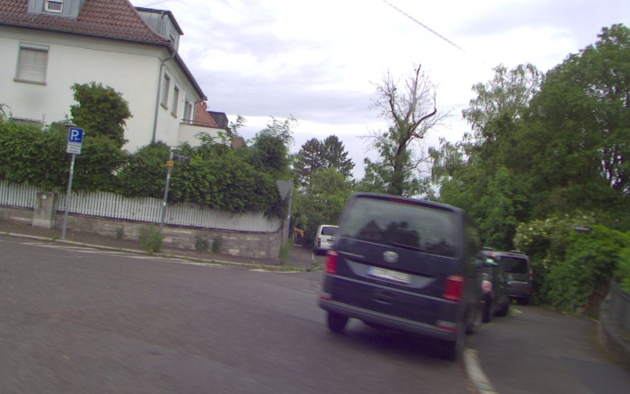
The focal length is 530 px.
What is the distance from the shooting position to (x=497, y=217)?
22150mm

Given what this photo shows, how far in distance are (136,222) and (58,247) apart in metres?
4.94

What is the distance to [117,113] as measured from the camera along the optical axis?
18.4 metres

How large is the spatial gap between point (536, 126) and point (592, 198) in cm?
367

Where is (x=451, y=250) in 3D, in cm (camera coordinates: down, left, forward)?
(63, -167, 655)

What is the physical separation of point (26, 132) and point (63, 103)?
219 inches

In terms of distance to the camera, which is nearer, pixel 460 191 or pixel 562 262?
pixel 562 262

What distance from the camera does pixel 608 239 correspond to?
16.8 meters

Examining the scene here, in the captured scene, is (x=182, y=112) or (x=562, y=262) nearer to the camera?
(x=562, y=262)

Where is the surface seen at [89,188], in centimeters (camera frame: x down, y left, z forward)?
(-29, 749, 1715)

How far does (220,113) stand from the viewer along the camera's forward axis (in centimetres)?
4966

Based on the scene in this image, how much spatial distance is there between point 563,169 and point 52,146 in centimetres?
2022

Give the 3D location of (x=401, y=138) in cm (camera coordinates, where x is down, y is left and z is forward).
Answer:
(-408, -621, 3851)

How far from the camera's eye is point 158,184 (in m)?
17.5

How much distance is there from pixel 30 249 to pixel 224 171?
8244 millimetres

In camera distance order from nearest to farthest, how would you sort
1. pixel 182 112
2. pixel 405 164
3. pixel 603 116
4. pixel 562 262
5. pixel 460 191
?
pixel 562 262 → pixel 603 116 → pixel 460 191 → pixel 182 112 → pixel 405 164

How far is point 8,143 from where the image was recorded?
55.7 feet

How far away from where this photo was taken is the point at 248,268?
14820mm

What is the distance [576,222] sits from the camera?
17.5 m

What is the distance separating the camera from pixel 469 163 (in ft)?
129

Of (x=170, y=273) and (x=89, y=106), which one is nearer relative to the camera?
(x=170, y=273)

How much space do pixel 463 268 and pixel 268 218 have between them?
15.4 m

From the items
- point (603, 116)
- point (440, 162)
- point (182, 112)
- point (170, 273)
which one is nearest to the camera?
point (170, 273)
